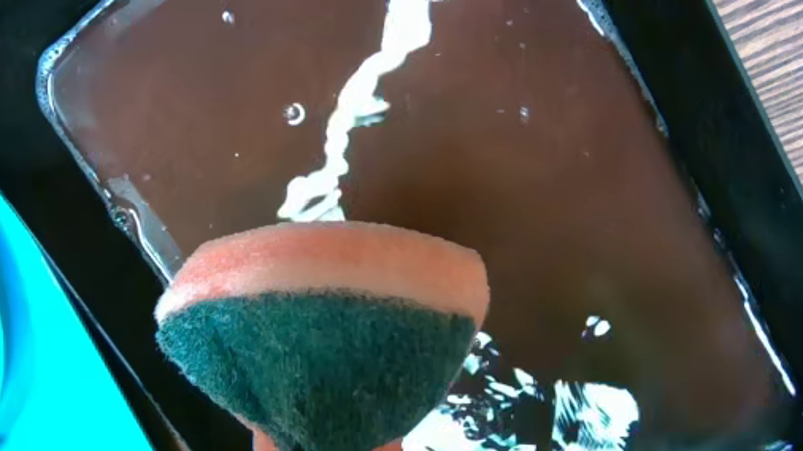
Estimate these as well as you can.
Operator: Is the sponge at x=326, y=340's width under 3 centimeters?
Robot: no
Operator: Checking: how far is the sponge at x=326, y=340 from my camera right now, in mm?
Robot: 80
